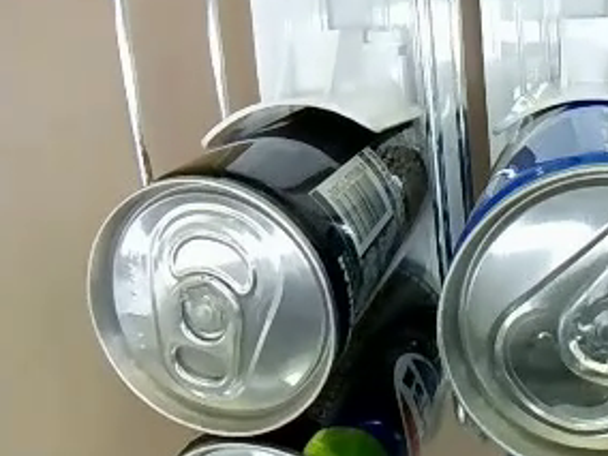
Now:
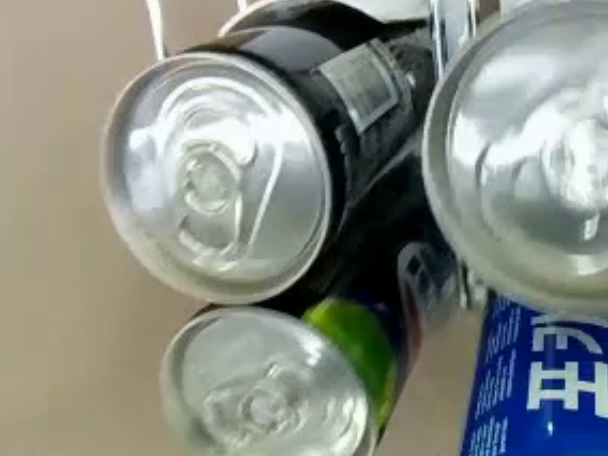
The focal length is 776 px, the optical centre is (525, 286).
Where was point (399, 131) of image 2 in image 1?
[393, 240]
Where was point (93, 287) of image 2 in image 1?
[62, 382]
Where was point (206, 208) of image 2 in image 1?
[202, 338]
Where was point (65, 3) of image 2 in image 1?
[31, 87]
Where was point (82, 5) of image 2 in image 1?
[48, 90]
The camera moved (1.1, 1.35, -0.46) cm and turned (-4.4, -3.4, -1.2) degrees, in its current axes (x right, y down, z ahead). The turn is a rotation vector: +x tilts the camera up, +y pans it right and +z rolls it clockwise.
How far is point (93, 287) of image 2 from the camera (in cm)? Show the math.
In image 1: (62, 382)
Lens distortion: too large to triangulate
Depth ≈ 30.7 cm
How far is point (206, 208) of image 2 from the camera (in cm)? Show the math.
In image 1: (202, 338)
Lens distortion: too large to triangulate
Depth ≈ 14.5 cm
